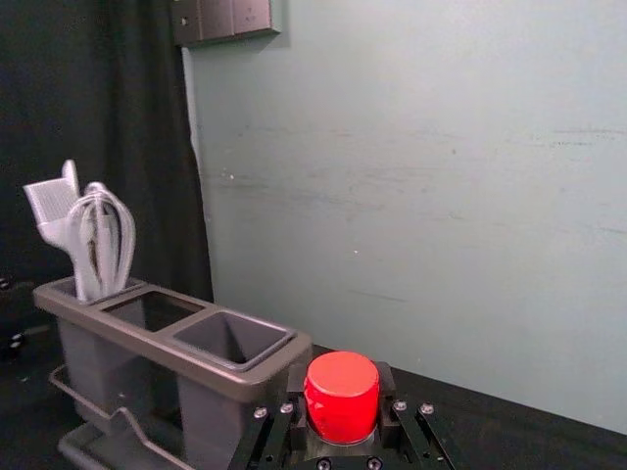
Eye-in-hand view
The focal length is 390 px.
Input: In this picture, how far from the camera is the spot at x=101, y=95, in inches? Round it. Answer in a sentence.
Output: The depth is 32 inches.
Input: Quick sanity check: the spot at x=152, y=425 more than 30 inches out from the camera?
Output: No
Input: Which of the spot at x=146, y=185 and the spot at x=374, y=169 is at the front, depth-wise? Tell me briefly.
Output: Closer: the spot at x=374, y=169
